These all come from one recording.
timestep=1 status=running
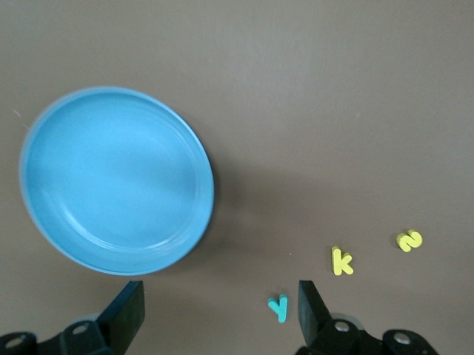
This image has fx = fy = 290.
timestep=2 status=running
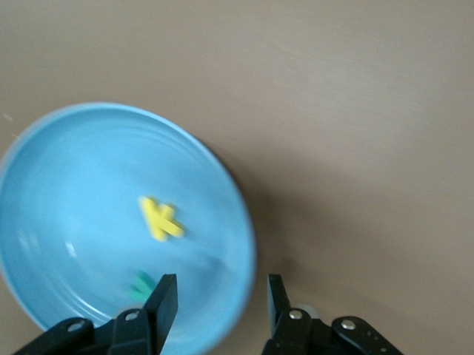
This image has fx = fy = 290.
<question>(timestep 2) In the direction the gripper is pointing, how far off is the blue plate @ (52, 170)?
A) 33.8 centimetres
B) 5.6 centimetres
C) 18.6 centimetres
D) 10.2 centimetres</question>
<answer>B</answer>
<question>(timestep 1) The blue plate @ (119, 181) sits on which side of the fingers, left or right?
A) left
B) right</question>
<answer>A</answer>
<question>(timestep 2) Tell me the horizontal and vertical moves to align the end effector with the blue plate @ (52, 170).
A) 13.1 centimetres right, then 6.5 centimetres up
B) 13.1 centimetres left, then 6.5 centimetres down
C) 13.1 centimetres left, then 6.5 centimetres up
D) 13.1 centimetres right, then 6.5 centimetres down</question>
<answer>C</answer>
